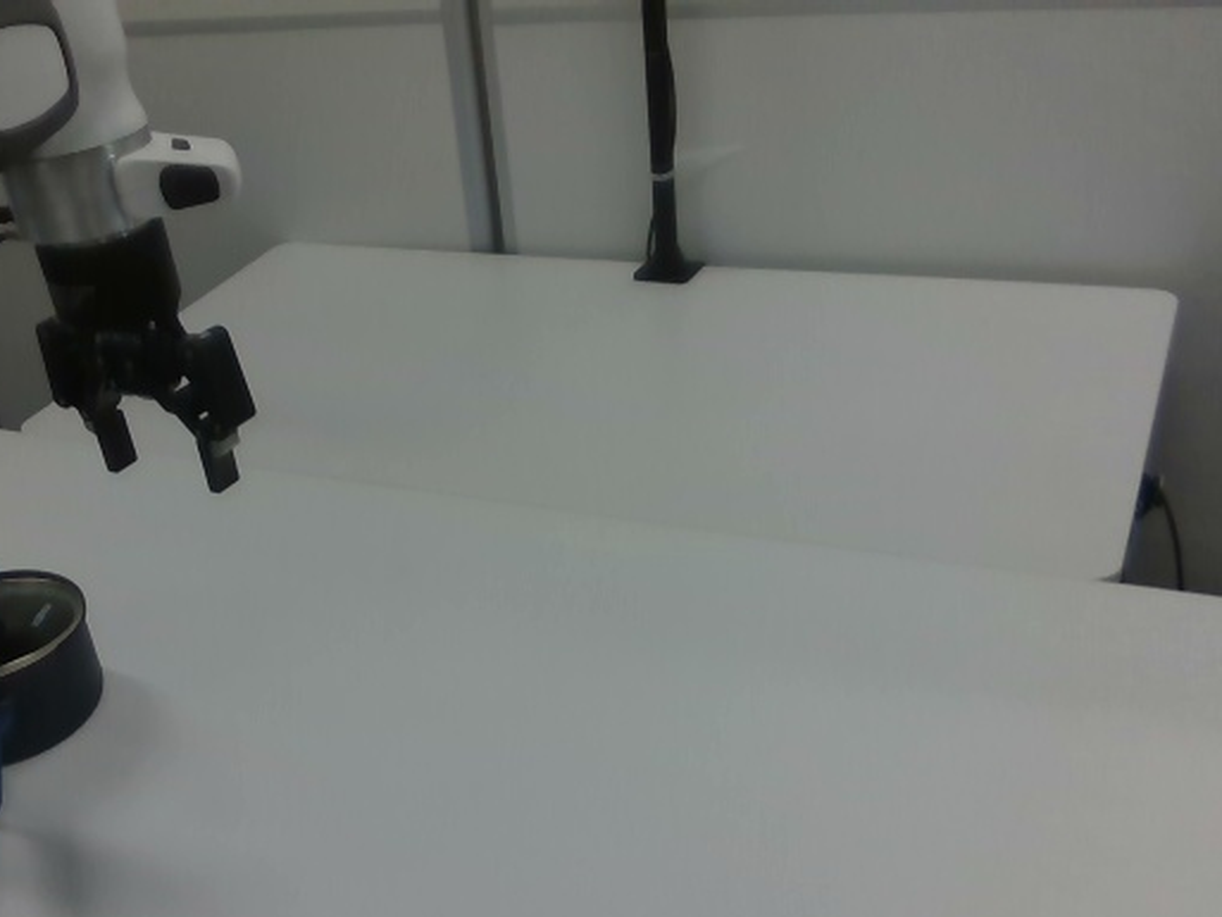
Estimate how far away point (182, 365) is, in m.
0.872
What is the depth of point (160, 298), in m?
0.842
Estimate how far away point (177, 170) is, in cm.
80.4
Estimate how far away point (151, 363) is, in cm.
86.1
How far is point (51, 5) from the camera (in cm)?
74.1
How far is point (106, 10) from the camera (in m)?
0.772
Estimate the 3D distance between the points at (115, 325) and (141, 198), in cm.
7.5
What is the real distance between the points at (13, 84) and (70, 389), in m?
0.249
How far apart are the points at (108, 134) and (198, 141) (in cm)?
6.6
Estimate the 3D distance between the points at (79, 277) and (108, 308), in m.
0.023
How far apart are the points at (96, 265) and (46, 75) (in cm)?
11.9
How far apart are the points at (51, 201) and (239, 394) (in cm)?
15.1
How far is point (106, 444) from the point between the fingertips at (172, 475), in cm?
4.9
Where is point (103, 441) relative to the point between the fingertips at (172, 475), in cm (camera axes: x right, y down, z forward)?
-4.6, -2.2, 0.5
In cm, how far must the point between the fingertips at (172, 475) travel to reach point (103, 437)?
5.2
